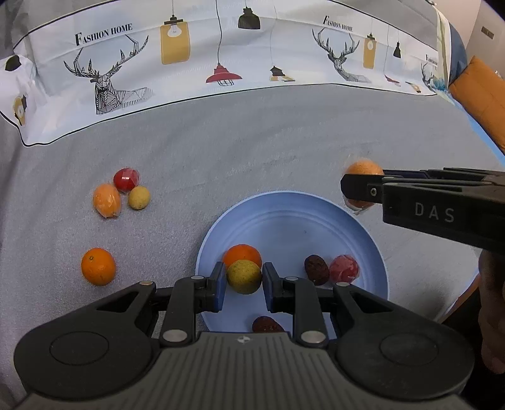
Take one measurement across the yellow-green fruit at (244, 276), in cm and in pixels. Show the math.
Physical size: about 2.2 cm
Opposite edges: (244, 259), (244, 294)
Apparent size = 294 - 259 = 35 px
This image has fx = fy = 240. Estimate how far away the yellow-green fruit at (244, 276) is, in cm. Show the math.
Distance = focal length * physical size / apparent size = 240 * 2.2 / 35 = 15.1 cm
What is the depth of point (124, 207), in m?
0.259
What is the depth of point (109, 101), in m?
0.378
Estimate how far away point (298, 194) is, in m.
0.267
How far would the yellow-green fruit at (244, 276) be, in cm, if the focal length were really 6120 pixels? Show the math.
Distance = focal length * physical size / apparent size = 6120 * 2.2 / 35 = 384.7 cm
